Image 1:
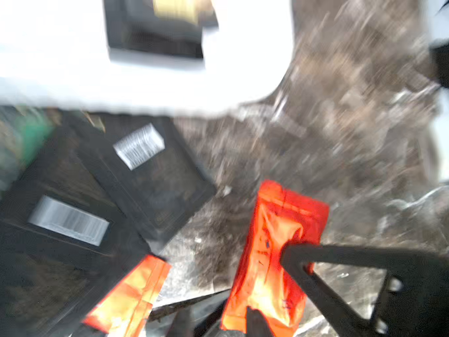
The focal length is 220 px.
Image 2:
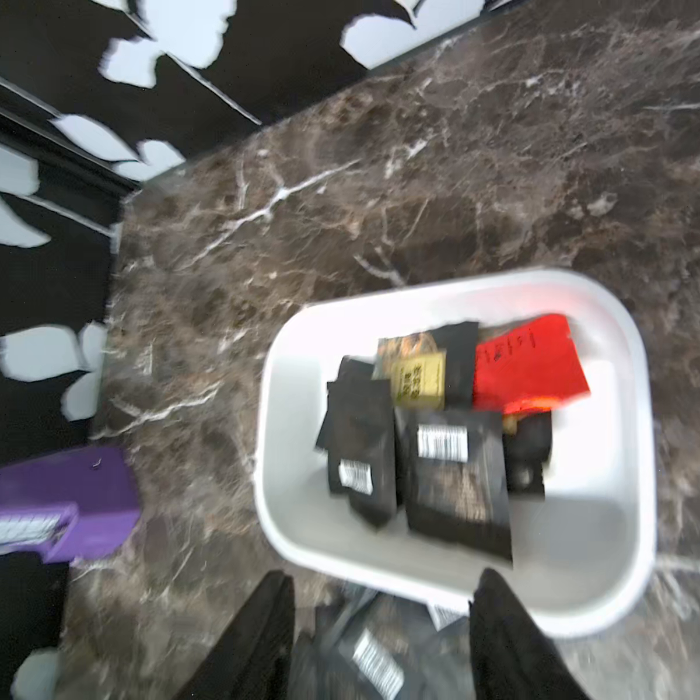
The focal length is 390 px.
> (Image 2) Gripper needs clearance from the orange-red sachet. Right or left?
left
